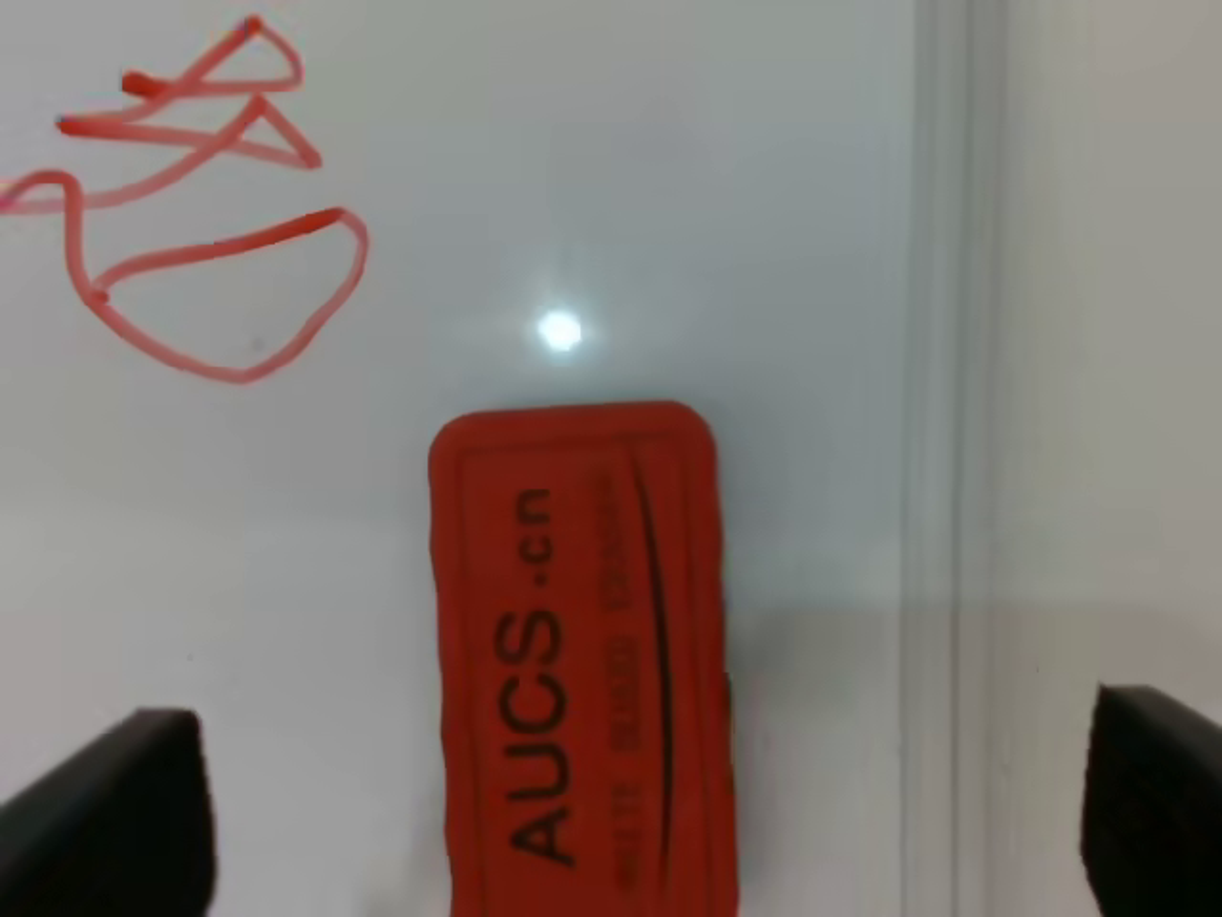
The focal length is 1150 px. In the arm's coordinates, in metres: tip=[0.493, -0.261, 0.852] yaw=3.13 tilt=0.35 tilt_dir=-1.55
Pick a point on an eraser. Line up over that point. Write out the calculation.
Eraser: at (575, 514)
Where the gripper would land: (637, 598)
Error right in the image ~ -0.012 m
Error up in the image ~ 0.017 m
Image right, in the arm's axes = (cos(yaw), sin(yaw)) = (cos(3.13), sin(3.13)) = (-1.000, 0.012)
Image up, in the arm's axes = (-sin(yaw), cos(yaw)) = (-0.012, -1.000)
Move = error right * image right + error up * image up = -0.012 * (-1.000, 0.012) + 0.017 * (-0.012, -1.000) = (0.012, -0.017) m
New position = tip + move = (0.493, -0.261) + (0.012, -0.017) = (0.505, -0.278) m
Length of the move = sqrt(0.012**2 + (-0.017)**2) = 0.021 m
Lined up already (within 0.02 m)? 0.021 >= 0.02, so no
